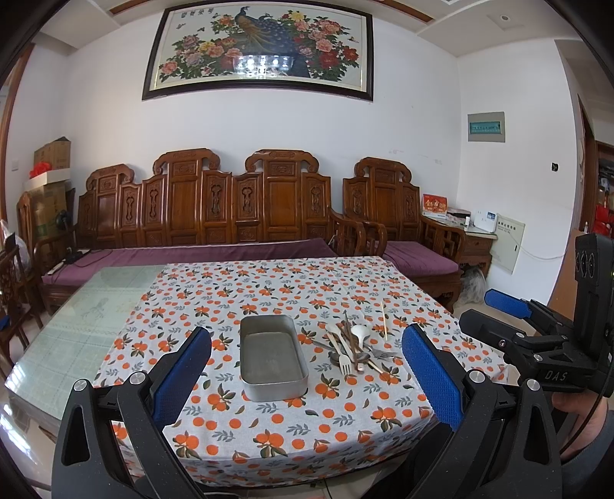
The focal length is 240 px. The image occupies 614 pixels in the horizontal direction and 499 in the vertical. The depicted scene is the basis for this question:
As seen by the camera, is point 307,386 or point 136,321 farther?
point 136,321

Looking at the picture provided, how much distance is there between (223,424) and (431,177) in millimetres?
2289

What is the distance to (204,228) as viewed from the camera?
1.526 meters

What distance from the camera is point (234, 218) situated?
5.131ft

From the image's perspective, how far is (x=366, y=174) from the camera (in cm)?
173.2

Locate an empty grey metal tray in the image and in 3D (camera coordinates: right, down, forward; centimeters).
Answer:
(271,355), at (-7.7, 20.9, 49.0)

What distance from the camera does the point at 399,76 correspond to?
4.881 feet

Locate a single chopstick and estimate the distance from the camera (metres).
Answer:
[384,320], 0.633 metres

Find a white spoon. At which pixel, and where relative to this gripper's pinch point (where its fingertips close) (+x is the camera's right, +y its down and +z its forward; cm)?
(360, 331), offset (13.5, 14.2, 43.4)

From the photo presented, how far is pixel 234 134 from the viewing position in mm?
1465

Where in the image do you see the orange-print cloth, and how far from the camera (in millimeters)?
(268,425), 328 millimeters

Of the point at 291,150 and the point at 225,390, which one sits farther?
the point at 291,150

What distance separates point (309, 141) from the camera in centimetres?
159.3

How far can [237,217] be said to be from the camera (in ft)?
5.154

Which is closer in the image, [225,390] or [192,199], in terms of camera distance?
[225,390]

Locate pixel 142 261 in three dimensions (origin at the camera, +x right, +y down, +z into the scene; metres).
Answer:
(-1.009, 0.000, 1.203)

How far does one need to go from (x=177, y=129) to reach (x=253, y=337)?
1630 mm

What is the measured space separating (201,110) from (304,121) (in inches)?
30.60

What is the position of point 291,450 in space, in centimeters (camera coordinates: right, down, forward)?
(-2.4, 29.9, 28.6)

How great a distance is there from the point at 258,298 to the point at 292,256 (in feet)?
2.237

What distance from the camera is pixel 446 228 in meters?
1.500
